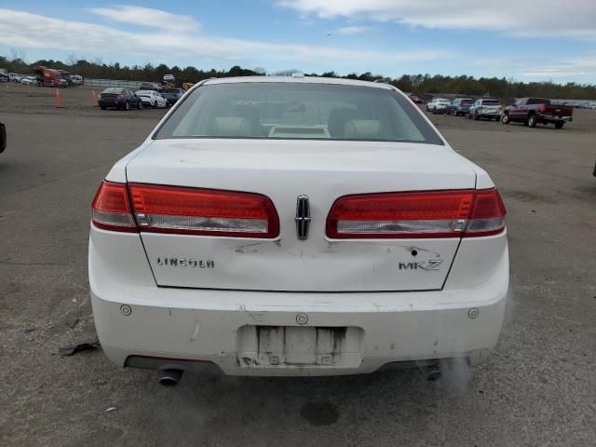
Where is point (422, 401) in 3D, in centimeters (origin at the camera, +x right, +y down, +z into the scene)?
(67, 96, 261)

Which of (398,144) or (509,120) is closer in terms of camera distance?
(398,144)

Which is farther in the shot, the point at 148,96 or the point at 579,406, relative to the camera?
the point at 148,96

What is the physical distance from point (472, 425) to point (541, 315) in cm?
157

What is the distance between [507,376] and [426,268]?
50.7 inches

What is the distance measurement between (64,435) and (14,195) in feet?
18.9

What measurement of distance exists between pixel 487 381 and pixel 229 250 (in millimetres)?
1791

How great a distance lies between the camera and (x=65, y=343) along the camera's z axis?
3.10m

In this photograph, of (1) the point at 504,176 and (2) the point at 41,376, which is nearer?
(2) the point at 41,376

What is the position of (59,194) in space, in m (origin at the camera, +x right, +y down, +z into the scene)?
(-3.53, -0.43, 7.14)

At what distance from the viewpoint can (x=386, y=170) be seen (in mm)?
1995

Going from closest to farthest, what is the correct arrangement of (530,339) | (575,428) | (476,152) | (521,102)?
1. (575,428)
2. (530,339)
3. (476,152)
4. (521,102)

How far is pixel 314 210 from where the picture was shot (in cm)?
193

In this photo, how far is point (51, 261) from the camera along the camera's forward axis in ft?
14.6

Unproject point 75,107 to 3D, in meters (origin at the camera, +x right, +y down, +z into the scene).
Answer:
(-14.28, -7.45, 31.08)

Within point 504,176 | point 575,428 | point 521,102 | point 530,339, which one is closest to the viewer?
point 575,428

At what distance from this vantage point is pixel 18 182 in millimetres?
7875

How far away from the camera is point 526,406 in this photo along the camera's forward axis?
2.55 metres

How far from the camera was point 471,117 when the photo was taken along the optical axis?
38.6 metres

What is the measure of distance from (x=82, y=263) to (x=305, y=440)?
3012mm

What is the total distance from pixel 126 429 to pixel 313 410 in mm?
928

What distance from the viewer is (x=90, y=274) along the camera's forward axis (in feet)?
6.84

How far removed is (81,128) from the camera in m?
17.8
